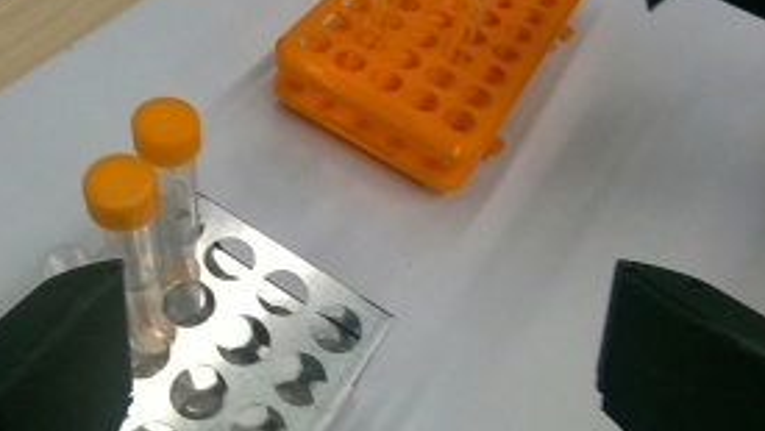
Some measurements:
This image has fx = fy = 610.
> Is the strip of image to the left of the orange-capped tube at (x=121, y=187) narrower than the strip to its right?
Yes.
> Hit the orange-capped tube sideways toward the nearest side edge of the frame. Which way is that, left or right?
Left.
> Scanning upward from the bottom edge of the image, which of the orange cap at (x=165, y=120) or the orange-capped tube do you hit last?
The orange cap.
